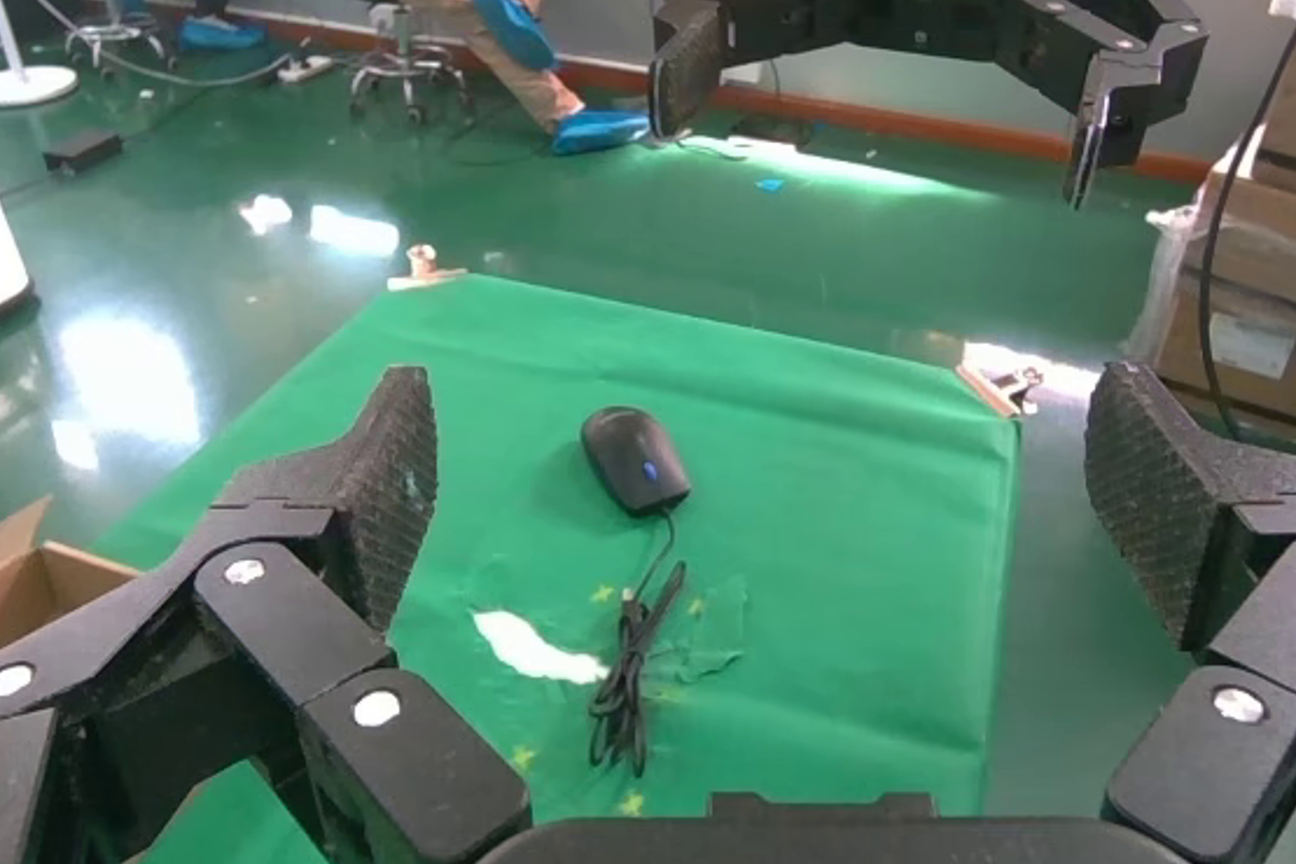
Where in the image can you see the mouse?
(638, 461)
